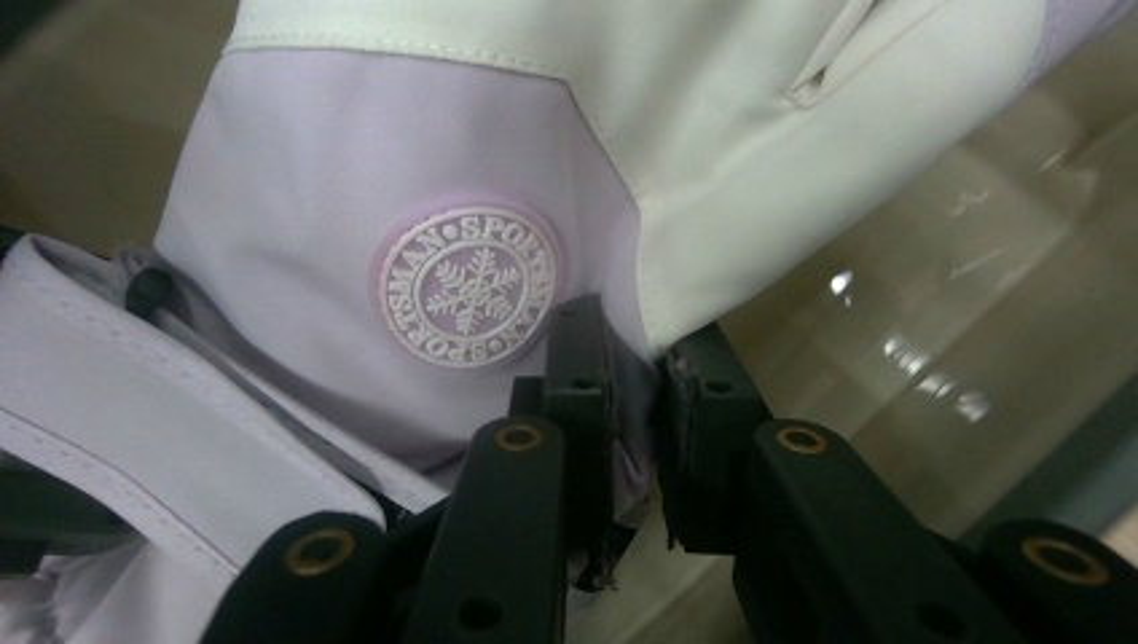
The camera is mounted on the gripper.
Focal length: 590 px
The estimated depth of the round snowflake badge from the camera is 3.3 inches.
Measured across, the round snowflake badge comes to 1.0 inches.
